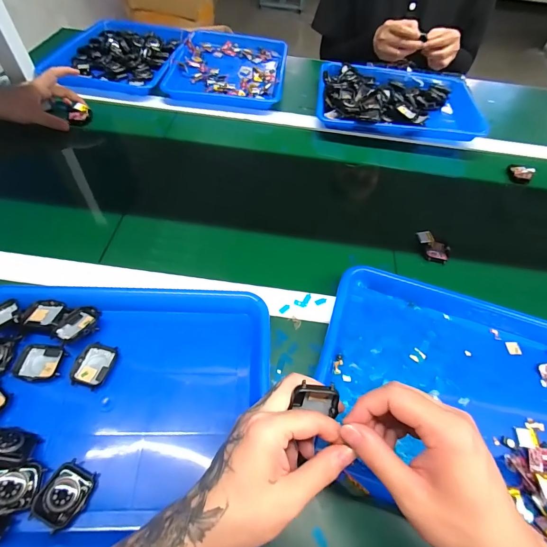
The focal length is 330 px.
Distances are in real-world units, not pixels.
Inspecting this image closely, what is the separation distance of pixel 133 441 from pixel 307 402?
188 millimetres

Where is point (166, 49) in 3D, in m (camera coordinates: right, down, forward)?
(-0.254, -0.532, 0.792)

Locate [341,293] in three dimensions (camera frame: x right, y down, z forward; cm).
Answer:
(8.5, 2.5, 41.5)

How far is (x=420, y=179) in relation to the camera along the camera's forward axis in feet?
4.886

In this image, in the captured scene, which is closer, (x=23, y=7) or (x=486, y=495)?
(x=486, y=495)

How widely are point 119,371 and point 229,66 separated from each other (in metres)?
0.723

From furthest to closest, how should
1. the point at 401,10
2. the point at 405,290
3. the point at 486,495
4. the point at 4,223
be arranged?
the point at 401,10 → the point at 4,223 → the point at 405,290 → the point at 486,495

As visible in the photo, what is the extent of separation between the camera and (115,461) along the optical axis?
0.318 m

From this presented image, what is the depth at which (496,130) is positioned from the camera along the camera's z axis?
4.017 ft

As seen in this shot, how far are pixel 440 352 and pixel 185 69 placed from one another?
0.748 m

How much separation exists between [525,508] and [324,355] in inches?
9.01

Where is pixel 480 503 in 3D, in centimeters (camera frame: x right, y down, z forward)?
(12.1, 13.5, 19.6)

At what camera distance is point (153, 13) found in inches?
60.93

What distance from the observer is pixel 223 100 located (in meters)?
0.687

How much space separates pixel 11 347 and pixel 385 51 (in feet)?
2.853

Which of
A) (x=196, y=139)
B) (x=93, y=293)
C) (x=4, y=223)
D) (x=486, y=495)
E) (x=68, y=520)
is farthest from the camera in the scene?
(x=4, y=223)

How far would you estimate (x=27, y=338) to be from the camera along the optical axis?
369mm

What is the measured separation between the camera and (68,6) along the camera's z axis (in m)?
1.522

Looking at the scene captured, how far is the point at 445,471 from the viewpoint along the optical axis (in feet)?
0.662

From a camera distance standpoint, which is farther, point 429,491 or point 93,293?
point 93,293

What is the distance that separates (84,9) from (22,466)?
2016 mm

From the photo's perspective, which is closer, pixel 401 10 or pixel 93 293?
pixel 93 293

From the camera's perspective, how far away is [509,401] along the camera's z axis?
14.72 inches
